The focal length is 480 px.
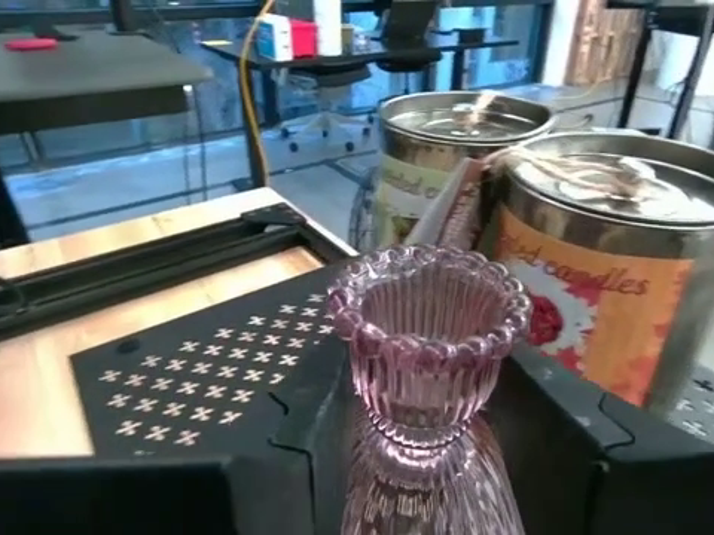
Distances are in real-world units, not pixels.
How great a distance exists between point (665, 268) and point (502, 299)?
6.2 cm

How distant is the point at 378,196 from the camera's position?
21.8 cm

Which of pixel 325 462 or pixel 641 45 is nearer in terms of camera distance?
pixel 325 462

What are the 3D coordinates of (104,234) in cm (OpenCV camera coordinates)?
(-29.3, -3.9, 57.5)

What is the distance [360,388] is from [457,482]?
3.4 cm

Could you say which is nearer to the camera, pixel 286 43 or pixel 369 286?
pixel 369 286

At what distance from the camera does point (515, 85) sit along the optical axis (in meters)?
4.619

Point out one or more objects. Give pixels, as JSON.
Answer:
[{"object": "pink glass candle stick holder", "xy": [427, 349]}]

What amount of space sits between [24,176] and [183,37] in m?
1.311

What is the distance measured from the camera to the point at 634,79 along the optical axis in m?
3.096

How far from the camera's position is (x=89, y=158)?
3.263 metres

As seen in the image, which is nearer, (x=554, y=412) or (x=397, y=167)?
(x=554, y=412)

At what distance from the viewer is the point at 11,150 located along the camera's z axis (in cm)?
309.3

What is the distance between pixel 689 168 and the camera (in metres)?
0.152

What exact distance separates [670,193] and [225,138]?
11.964 feet

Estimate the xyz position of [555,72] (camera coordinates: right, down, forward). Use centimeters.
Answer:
(192.9, -189.7, 455.5)

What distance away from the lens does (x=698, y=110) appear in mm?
2847

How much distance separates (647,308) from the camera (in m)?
0.129
